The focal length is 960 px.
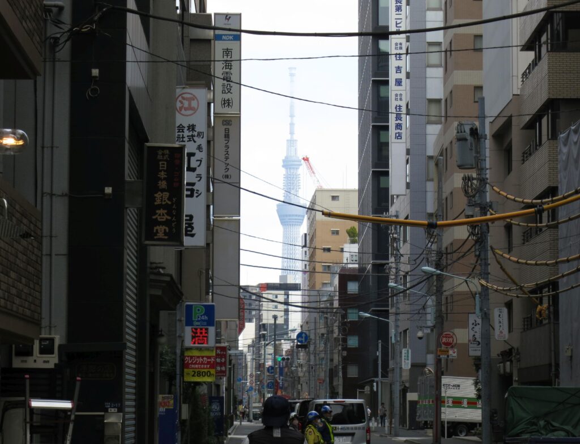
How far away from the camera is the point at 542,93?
126 feet

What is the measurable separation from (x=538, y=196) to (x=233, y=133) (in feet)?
42.8

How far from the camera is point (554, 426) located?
20.9 meters

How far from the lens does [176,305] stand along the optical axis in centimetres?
2525

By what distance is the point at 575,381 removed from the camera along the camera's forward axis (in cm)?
3341

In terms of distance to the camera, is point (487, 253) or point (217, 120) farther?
point (217, 120)

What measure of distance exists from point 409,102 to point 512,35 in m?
33.4

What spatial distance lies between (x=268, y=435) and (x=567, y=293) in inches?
1156

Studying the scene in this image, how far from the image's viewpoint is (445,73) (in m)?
68.2

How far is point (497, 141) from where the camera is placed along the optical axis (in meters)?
48.2

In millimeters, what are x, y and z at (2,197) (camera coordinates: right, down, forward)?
(-3195, -268, 10719)

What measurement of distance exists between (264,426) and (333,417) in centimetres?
1851

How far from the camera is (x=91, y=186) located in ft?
50.7

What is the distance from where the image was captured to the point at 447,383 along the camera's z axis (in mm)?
51750

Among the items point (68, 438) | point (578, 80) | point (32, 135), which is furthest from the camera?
point (578, 80)

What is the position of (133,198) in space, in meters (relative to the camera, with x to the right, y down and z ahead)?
(-2.55, -0.38, 15.68)

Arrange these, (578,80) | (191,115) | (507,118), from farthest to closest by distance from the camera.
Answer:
(507,118), (578,80), (191,115)

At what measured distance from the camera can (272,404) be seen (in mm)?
7430

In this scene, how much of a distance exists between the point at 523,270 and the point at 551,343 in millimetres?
5759

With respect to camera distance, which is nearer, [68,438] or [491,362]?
[68,438]

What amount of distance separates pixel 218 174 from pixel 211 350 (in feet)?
54.3

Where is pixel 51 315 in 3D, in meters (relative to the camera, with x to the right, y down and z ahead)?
(-3.67, 1.44, 14.88)

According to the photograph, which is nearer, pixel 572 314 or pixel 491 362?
pixel 572 314
